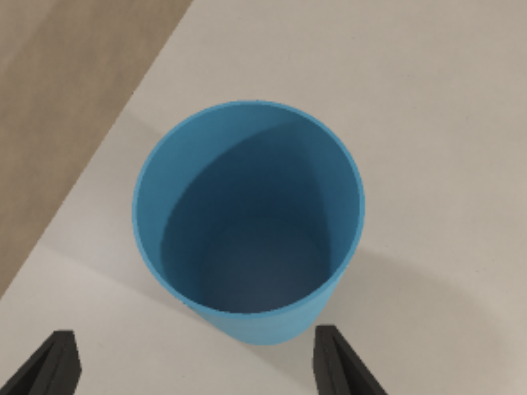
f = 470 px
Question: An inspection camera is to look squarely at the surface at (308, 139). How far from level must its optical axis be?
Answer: ~0 degrees

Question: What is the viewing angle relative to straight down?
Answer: ~21 degrees

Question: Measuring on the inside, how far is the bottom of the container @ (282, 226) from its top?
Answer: ~15.5 cm

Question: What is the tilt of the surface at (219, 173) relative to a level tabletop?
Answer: ~90 degrees

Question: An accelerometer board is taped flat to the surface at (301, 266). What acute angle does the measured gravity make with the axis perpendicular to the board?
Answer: ~0 degrees

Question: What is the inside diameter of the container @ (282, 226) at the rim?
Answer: ~9.4 cm

